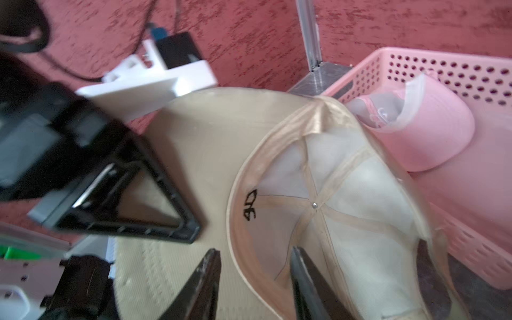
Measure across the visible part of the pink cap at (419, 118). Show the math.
Actual span ≈ 16.3 cm
Endpoints: (394, 91), (453, 156)
Span in the image = sqrt((453 - 394)^2 + (156 - 91)^2) = 88 px
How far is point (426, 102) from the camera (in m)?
0.32
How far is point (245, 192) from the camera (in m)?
0.15
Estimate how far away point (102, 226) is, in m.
0.11
